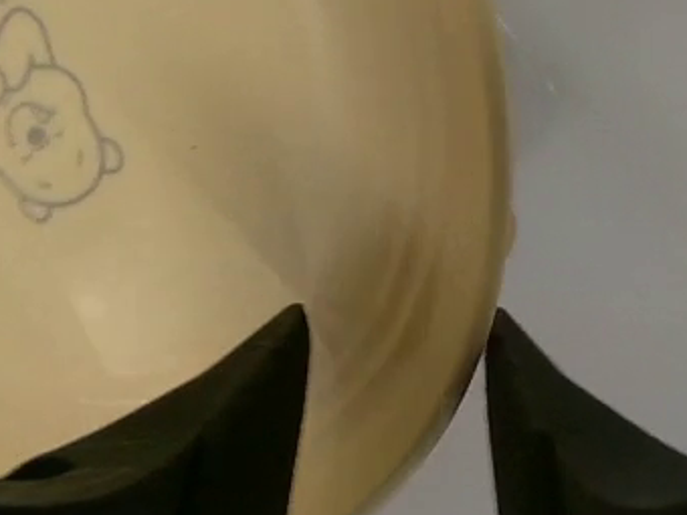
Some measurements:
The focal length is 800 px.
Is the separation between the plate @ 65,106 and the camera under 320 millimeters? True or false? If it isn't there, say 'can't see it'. True
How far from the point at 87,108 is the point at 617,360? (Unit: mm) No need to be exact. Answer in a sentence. In the real scene, the point at 617,360 and the point at 87,108 are separated by 125 millimeters, point to point.
